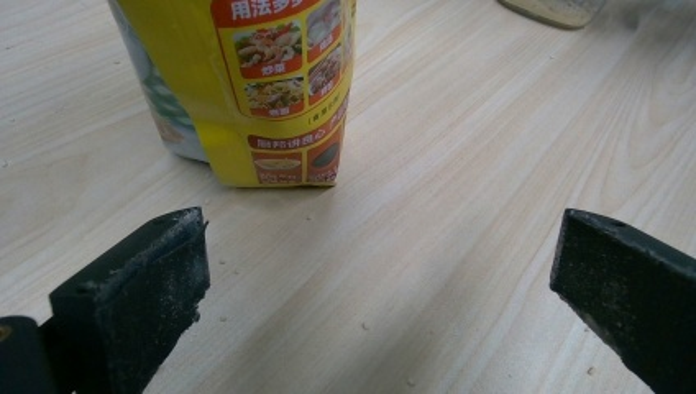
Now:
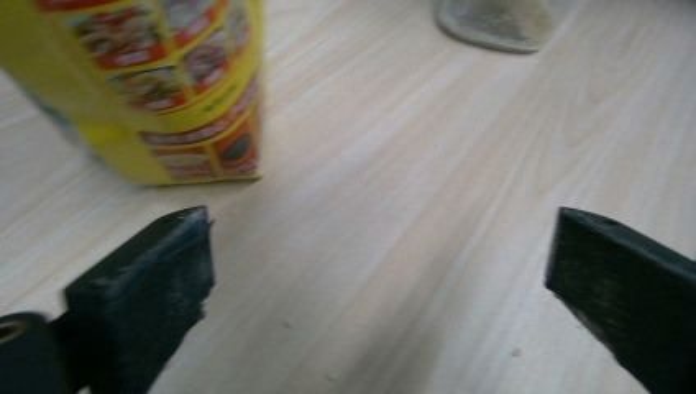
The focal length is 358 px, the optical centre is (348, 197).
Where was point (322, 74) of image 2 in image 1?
[388, 88]
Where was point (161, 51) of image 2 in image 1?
[298, 64]
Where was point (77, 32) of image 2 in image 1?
[240, 45]
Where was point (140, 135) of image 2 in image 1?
[248, 139]
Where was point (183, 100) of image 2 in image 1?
[299, 109]
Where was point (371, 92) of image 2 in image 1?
[435, 107]
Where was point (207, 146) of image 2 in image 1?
[303, 153]
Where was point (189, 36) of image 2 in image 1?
[320, 51]
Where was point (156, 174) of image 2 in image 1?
[247, 177]
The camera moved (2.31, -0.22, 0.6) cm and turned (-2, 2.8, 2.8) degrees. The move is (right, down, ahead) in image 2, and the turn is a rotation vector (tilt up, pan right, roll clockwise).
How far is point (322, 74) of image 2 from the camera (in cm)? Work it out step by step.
Same point in image 1: (388, 88)
Lens distortion: small
Without the rotation = (388, 88) rotated by (2, -2.8, -2.8) degrees = (365, 73)
Disparity in x = 365 - 322 = 43 px
Pixels from centre = 365 - 348 = 17 px
Depth = (focal length * move right - pixels from centre * move ahead) / disparity = (358 * 2.31 - 17 * 0.6) / 43 = (826.98 - 10.2) / 43 = 816.78 / 43 = 19.0 cm
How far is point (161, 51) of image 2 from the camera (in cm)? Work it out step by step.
Same point in image 1: (298, 64)
Lens distortion: small
Without the rotation = (298, 64) rotated by (2, -2.8, -2.8) degrees = (272, 51)
Disparity in x = 272 - 161 = 111 px
Pixels from centre = 272 - 348 = -76 px
Depth = (focal length * move right - pixels from centre * move ahead) / disparity = (358 * 2.31 - (-76) * 0.6) / 111 = (826.98 - (-45.6)) / 111 = 872.58 / 111 = 7.9 cm
